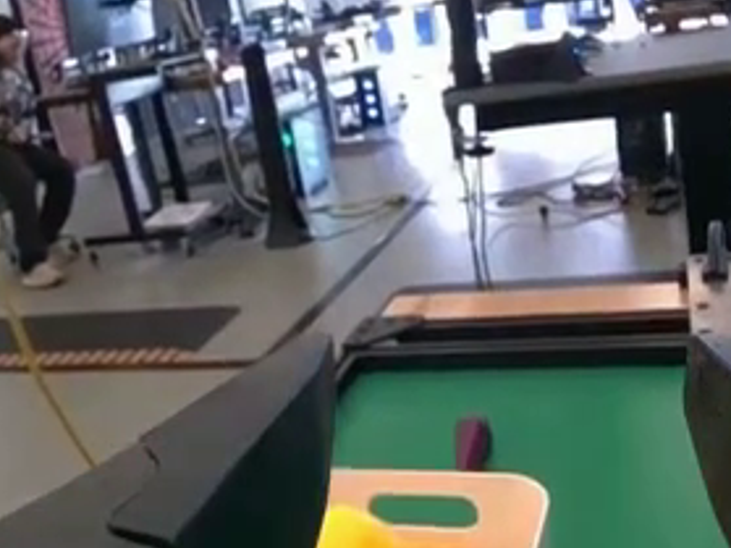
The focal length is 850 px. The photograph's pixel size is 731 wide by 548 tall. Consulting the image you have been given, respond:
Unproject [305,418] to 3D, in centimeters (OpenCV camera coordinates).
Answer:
(-0.6, 1.5, 9.1)

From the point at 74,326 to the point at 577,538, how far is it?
330.8cm

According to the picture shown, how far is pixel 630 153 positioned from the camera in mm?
3710

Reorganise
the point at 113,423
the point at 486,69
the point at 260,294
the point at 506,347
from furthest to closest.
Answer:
the point at 260,294
the point at 113,423
the point at 486,69
the point at 506,347

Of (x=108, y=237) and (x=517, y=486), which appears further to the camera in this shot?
(x=108, y=237)

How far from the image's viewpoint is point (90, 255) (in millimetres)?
4492

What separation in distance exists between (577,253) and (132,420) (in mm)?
1647

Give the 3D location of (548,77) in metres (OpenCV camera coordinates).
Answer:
(0.270, -0.288, 1.217)

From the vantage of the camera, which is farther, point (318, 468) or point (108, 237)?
point (108, 237)

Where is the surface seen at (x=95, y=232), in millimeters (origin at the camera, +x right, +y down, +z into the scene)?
(-1387, -221, 4545)

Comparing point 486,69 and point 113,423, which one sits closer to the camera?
point 486,69

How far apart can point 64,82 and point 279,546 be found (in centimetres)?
416.4

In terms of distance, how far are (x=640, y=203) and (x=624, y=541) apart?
325.3 centimetres

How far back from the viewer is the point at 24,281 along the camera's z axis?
420.4 cm

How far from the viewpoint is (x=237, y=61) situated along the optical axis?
3993mm

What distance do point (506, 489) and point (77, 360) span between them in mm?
2966

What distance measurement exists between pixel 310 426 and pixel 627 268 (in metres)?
2.948

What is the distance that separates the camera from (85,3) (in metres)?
3.770

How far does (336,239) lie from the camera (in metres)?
3.943

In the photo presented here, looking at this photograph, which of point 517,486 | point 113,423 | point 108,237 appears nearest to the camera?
point 517,486

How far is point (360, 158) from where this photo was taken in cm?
504.7

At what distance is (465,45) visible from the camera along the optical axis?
1260 mm

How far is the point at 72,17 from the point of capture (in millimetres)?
3738
